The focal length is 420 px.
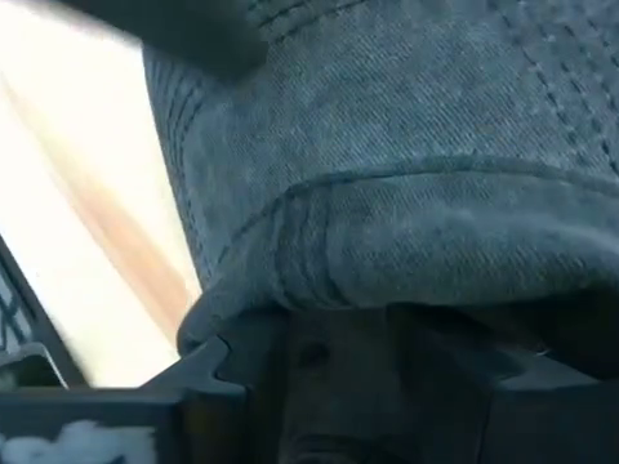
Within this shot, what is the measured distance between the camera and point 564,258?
0.069m

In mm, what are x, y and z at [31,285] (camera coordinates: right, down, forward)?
(-162, 31, 239)

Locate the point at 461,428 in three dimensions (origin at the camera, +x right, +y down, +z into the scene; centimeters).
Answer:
(2.4, 3.2, 6.7)

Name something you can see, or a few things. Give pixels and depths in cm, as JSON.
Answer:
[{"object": "crown", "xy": [412, 205], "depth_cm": 7.7}, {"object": "cloth", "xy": [440, 142], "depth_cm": 8.0}]

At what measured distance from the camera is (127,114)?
0.603 ft

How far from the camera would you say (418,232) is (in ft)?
0.241

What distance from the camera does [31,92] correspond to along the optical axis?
220 millimetres

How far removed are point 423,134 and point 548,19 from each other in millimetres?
36

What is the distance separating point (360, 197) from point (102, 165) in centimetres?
15.9

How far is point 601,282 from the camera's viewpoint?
7.0cm

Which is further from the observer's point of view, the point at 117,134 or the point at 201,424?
the point at 117,134

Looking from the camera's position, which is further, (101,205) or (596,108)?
(101,205)

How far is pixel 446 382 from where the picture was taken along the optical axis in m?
0.071

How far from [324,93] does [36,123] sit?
20.1 centimetres

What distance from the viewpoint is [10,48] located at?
0.225 metres

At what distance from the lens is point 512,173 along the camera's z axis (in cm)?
7.7

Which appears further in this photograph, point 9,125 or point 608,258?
point 9,125
